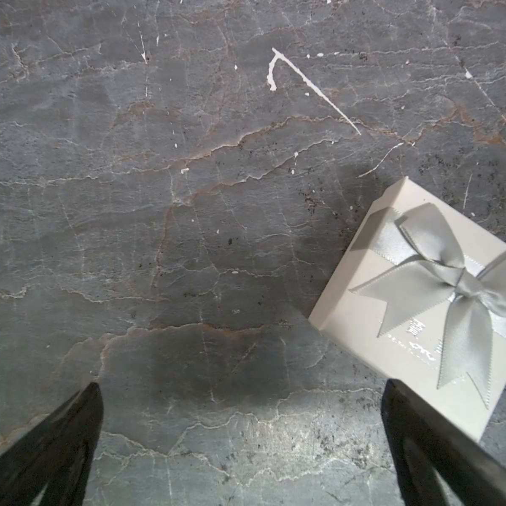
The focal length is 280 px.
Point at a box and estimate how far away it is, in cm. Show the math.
Location: (383, 271)
Endpoints: (388, 377), (485, 230)
Span in pixels = sqrt((485 - 388)**2 + (377 - 230)**2) = 176 px
Physical span ~ 7.2 cm
Distance = focal length * physical span / span in pixels = 280 * 7.2 / 176 = 11.5 cm
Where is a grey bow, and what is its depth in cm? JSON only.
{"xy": [498, 296], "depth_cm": 11.5}
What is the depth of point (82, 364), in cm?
14.3
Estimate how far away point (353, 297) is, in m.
0.118
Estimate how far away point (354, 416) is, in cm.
14.3
